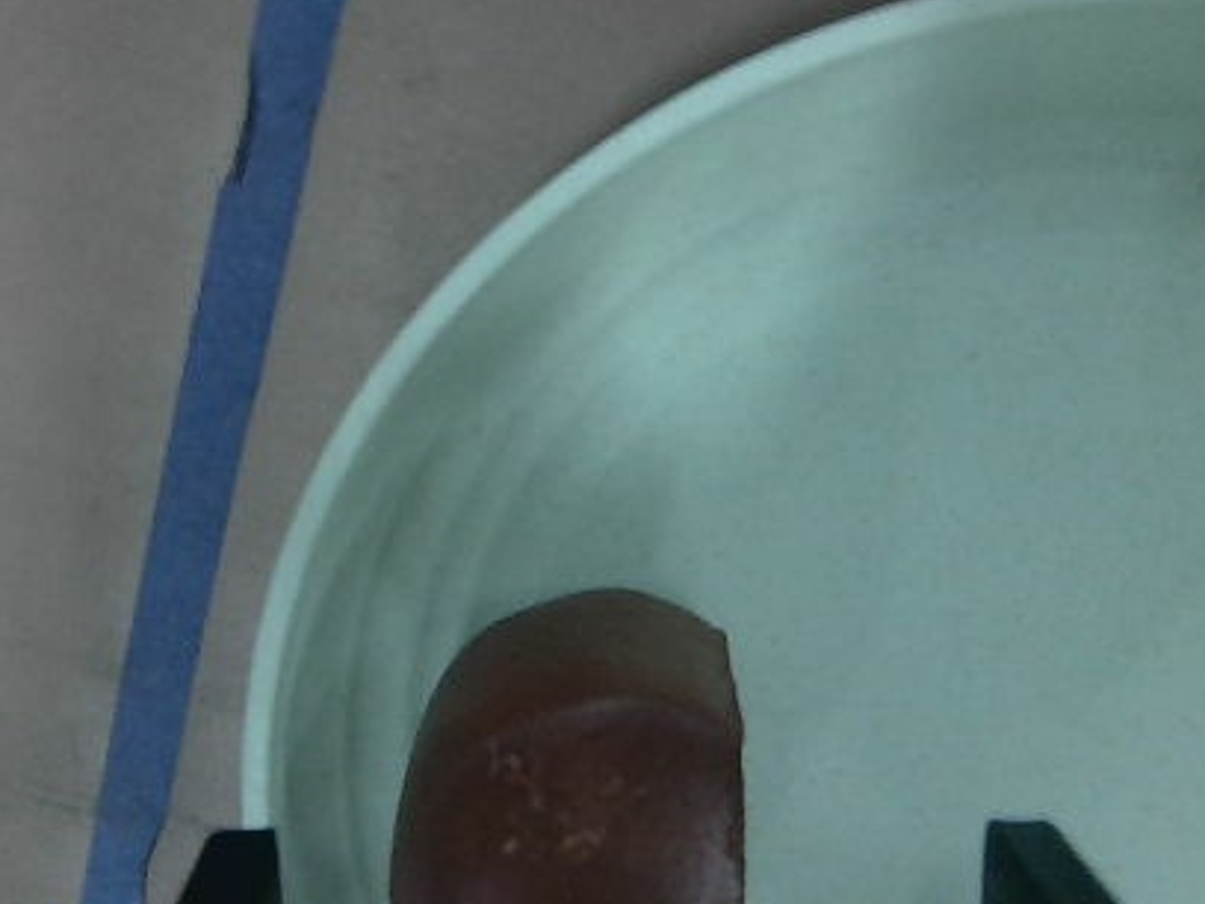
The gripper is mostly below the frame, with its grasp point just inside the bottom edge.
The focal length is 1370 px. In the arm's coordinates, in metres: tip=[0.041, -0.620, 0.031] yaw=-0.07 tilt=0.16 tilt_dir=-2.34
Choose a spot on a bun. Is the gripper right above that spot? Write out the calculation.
Bun: at (571, 840)
Spot straight below the gripper: (624, 876)
Error right in the picture ≈ -0.006 m
Error up in the picture ≈ 0.013 m
Picture right, in the arm's axes = (cos(yaw), sin(yaw)) = (cos(-0.07), sin(-0.07)) = (0.998, -0.070)
Picture up, in the arm's axes = (-sin(yaw), cos(yaw)) = (0.070, 0.998)
Move = error right × picture right + error up × picture up = -0.006 × (0.998, -0.070) + 0.013 × (0.070, 0.998) = (-0.005, 0.013) m
New position = tip + move = (0.041, -0.620) + (-0.005, 0.013) = (0.036, -0.607) m
Distance to move = √((-0.005)² + 0.013²) = 0.014 m
Lined up (within 0.02 m)? 0.014 < 0.02, so yes
